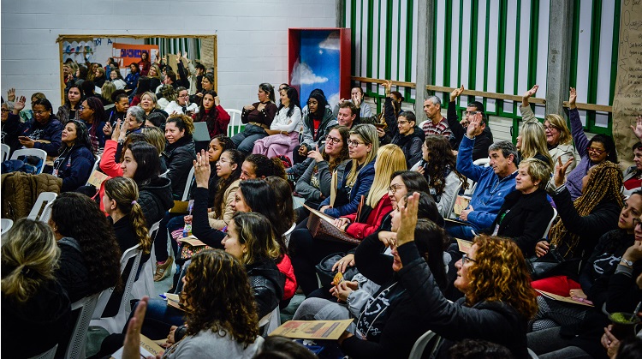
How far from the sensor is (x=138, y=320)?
1.82m

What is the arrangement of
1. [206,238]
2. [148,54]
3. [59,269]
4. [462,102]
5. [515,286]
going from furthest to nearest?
[148,54] → [462,102] → [206,238] → [59,269] → [515,286]

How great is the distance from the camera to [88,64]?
10359 millimetres

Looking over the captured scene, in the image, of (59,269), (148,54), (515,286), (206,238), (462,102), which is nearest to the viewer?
(515,286)

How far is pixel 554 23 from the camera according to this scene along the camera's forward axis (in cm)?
715

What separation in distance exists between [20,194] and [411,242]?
353 centimetres

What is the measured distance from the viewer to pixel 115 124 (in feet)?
27.6

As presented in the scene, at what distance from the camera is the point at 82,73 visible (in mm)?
10281

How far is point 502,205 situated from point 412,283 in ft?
7.92

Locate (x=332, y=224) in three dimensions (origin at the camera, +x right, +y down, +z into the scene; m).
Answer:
(0.07, 0.28, 4.42)

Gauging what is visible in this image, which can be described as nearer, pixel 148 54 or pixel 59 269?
pixel 59 269

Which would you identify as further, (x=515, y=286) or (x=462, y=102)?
(x=462, y=102)

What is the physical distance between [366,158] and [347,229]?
1064mm

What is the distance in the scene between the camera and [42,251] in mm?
2793

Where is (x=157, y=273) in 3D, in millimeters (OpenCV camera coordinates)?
(-1256, 725, 5500)

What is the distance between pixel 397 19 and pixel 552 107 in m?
3.75

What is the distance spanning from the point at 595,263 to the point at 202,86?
27.4 ft

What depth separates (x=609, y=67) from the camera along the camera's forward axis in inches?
258

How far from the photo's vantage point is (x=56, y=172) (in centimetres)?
629

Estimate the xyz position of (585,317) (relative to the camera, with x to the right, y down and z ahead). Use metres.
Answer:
(1.20, 0.62, 3.23)

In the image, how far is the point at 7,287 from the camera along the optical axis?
8.79 ft

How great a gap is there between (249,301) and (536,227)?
2.09 m
